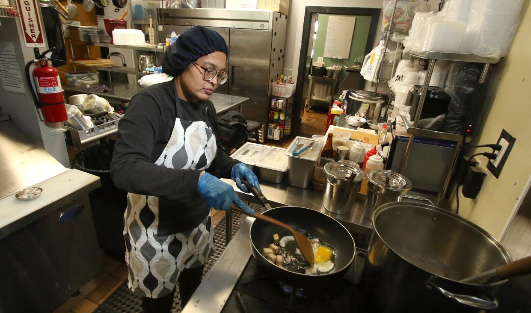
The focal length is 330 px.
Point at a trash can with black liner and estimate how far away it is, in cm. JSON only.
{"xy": [105, 198], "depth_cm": 161.7}
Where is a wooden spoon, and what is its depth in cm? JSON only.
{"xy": [295, 232], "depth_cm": 92.4}
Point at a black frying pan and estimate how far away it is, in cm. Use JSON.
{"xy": [306, 227], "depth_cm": 106.6}
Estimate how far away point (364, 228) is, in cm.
118.2
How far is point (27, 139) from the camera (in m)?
1.38
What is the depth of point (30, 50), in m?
1.26
